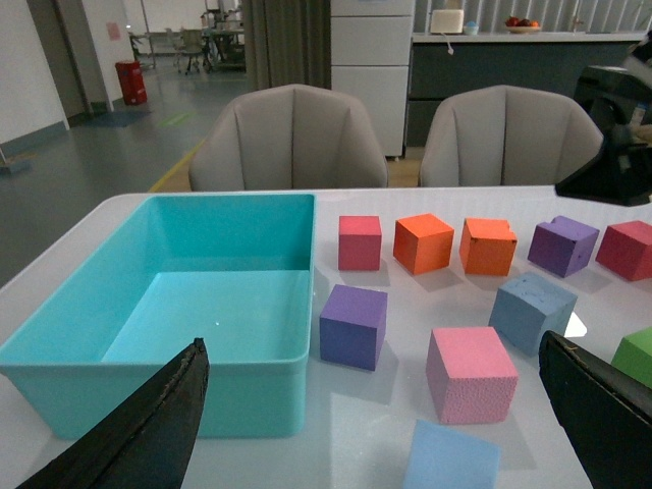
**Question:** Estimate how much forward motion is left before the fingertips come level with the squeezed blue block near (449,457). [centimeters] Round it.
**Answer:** That'd be 9 cm.

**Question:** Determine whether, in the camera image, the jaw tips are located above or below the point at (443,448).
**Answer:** In the camera image, the jaw tips are above the point at (443,448).

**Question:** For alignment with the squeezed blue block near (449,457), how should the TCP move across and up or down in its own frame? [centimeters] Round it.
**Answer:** You'd move 7 cm right and 19 cm down.

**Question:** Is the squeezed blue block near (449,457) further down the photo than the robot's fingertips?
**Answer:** Yes.

